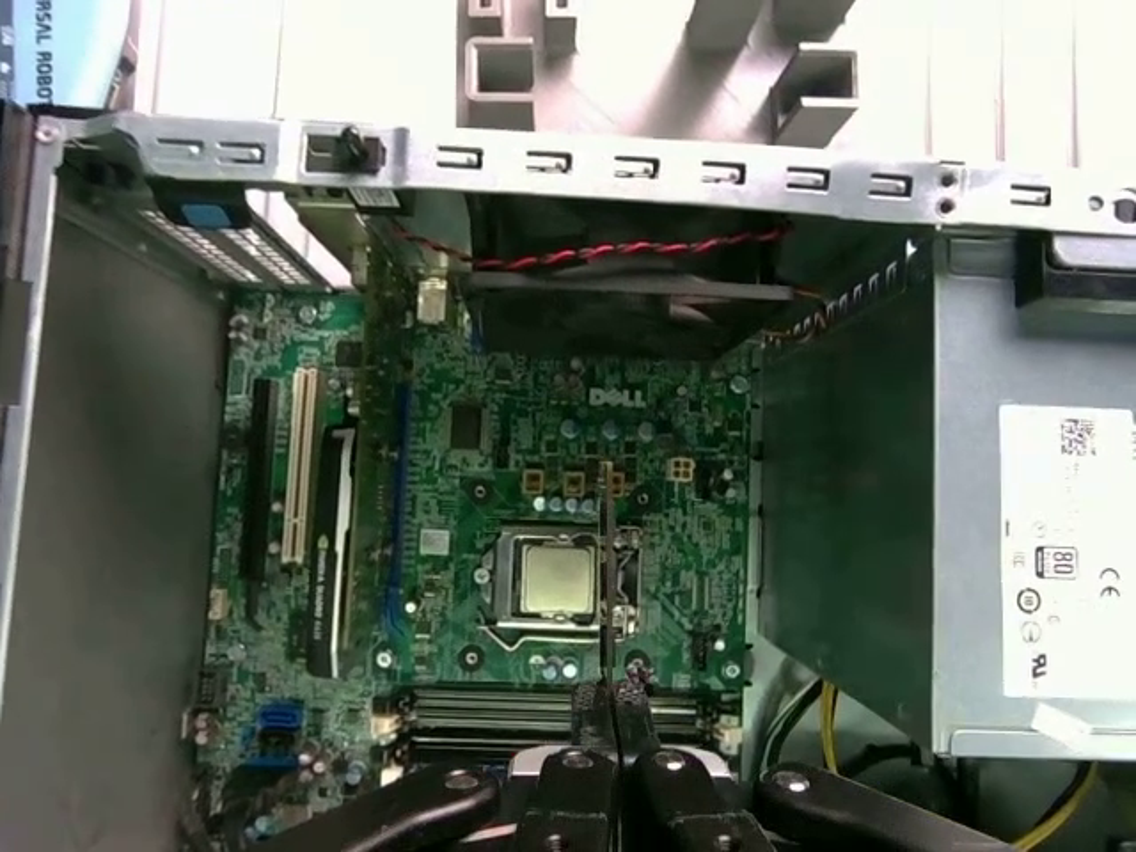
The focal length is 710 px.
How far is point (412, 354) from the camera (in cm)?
32.8
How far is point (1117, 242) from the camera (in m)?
0.18
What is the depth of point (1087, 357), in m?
0.19
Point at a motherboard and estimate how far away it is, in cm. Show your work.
Location: (416, 487)
Opposite edges: (216, 545), (751, 574)
Apparent span = √((751 − 216)² + (574 − 545)²) = 536 px
True span ≈ 24.5 cm
Distance = focal length × true span / apparent span = 710 × 24.5 / 536 = 32.5 cm
